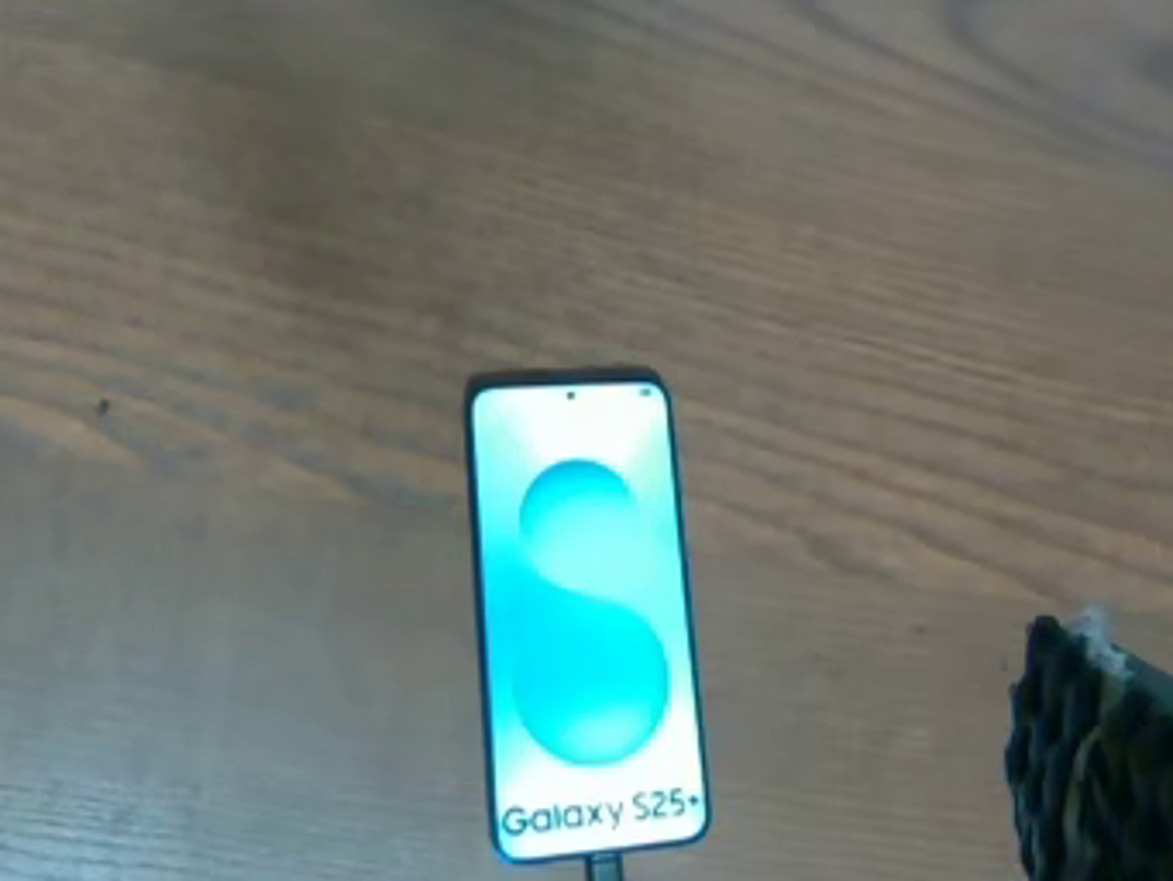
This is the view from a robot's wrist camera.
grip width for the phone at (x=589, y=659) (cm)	7.5
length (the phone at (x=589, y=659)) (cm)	16.1
